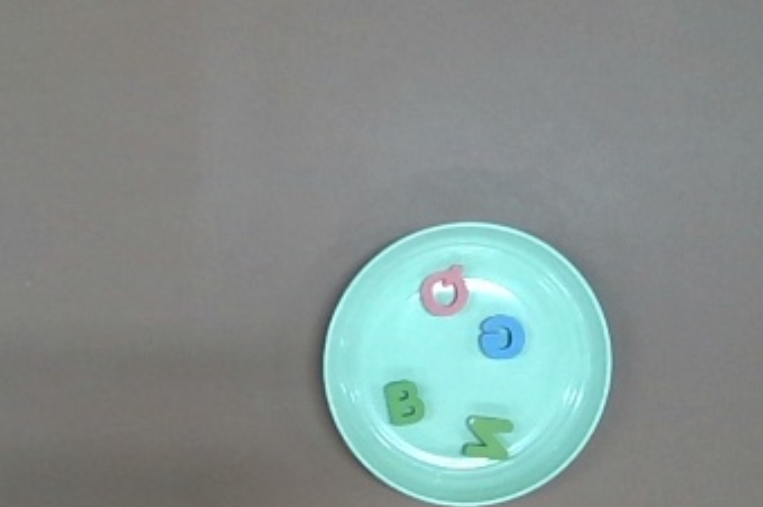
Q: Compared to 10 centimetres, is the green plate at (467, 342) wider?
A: yes
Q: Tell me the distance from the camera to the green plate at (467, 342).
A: 62 centimetres
